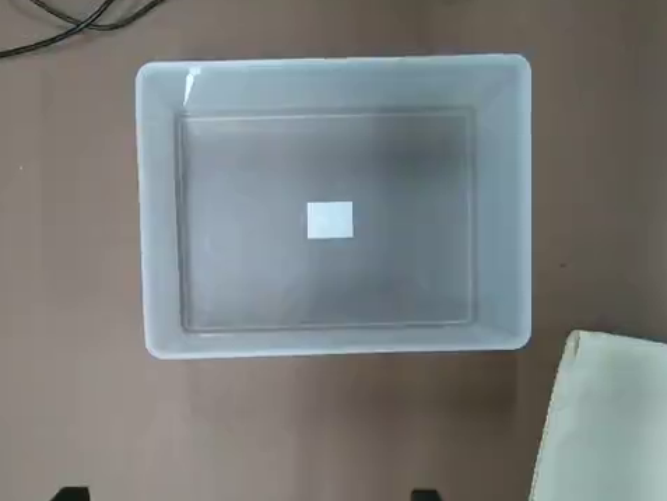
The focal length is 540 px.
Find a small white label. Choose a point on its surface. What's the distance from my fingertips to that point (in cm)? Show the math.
Where the fingertips would meet: pixel (253, 497), depth ≈ 15.6 cm
Small white label: pixel (330, 219), depth ≈ 54.8 cm
Ahead = object depth - fingertip depth = 54.8 - 15.6 = 39.2 cm
Right of the fingertips ≈ 5.7 cm
Down from the fingertips ≈ -15.4 cm
Total distance = √(ahead² + right² + down²) = √(39.2² + 5.7² + (-15.4)²) = 42.5 cm
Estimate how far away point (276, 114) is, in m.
0.54
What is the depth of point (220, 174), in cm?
54.5
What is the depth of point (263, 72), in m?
0.45
